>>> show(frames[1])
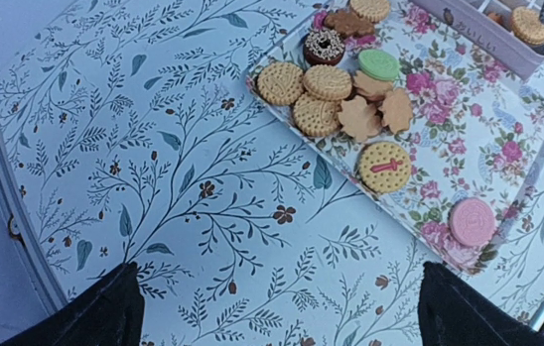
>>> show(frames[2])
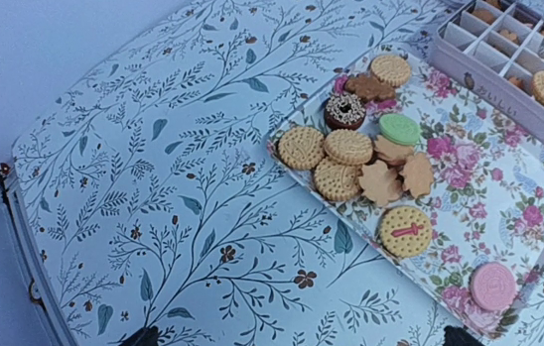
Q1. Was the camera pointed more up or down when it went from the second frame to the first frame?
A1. down

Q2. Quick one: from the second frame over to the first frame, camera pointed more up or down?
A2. down

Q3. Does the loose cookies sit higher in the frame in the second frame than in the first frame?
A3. no

